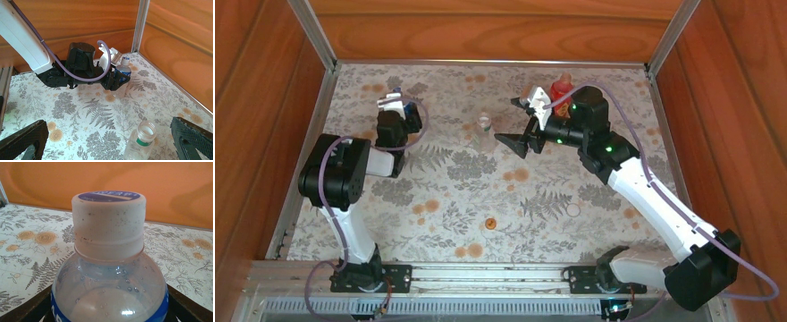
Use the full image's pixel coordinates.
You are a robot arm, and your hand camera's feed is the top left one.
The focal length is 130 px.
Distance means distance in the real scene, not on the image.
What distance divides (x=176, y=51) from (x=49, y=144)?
65.0 cm

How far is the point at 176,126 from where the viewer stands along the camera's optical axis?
89 millimetres

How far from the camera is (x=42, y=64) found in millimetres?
314

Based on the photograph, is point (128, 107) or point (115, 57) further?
point (128, 107)

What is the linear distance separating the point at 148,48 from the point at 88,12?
15.94 inches

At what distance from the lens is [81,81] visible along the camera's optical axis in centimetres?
37.8

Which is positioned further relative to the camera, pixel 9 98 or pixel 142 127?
pixel 9 98

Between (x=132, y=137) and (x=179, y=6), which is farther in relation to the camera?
(x=179, y=6)

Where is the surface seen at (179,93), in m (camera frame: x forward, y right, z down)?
(0.573, 0.321, 0.054)

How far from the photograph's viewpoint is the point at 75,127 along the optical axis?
0.43m

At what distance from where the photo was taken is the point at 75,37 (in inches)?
27.18

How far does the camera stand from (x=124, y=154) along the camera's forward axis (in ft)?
1.15

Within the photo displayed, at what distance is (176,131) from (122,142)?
34.7cm

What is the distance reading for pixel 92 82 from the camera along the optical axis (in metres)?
0.40

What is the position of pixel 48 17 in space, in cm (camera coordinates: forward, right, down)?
(58.1, -26.4, -29.0)

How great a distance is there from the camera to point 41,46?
294 millimetres

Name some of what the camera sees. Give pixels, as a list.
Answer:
- green neck ring [141,143]

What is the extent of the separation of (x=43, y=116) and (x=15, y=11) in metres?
0.34
